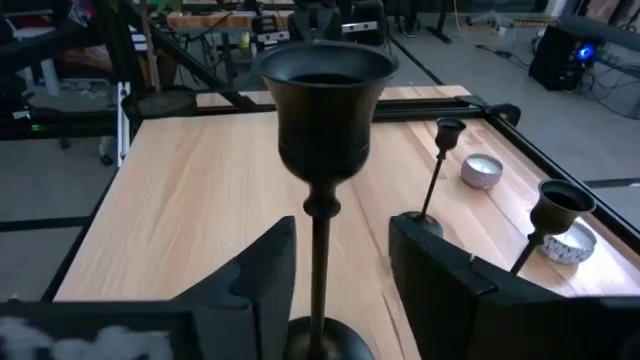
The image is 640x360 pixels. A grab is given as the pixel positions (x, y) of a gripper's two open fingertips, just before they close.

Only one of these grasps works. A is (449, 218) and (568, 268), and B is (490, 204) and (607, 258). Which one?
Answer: B

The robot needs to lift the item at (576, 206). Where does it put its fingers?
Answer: [[506, 206], [589, 248]]

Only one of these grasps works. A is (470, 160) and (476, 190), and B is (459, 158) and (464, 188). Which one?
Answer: A

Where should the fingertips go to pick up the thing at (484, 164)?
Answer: [[455, 167], [504, 184]]

